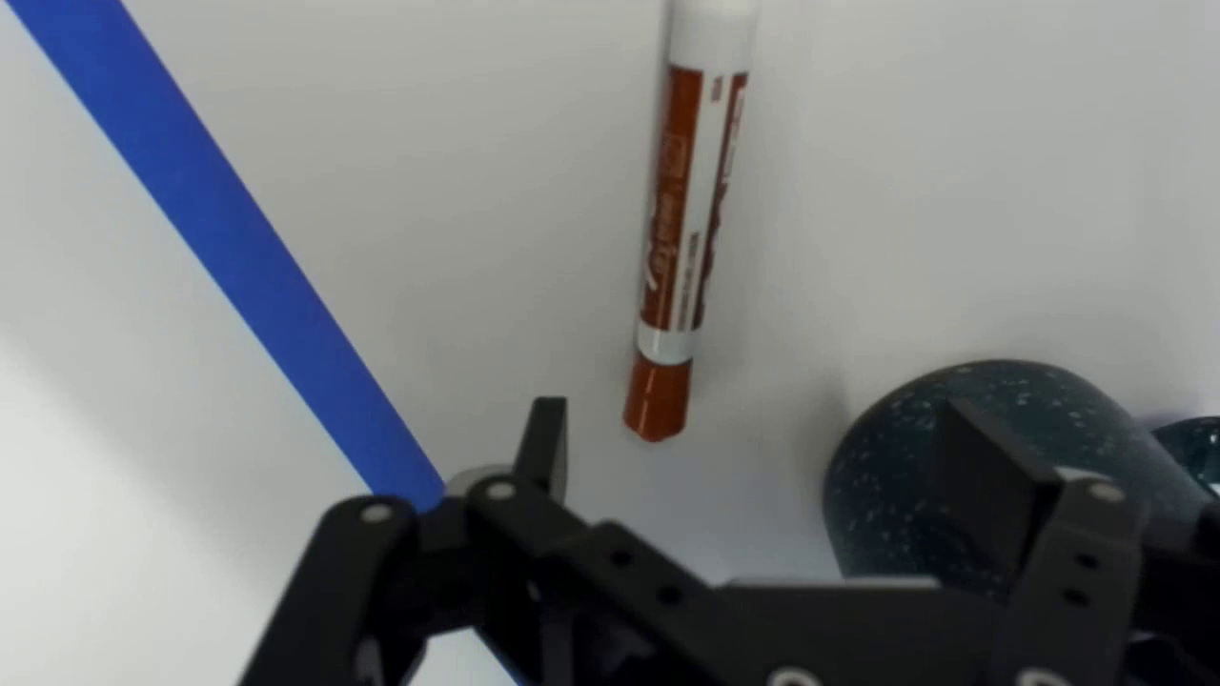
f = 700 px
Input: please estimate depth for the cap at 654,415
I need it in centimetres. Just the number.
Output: 20.4
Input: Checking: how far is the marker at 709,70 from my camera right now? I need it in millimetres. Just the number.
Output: 156
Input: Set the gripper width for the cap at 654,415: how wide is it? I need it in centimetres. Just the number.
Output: 1.7
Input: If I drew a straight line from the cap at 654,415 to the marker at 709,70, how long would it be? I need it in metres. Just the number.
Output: 0.095
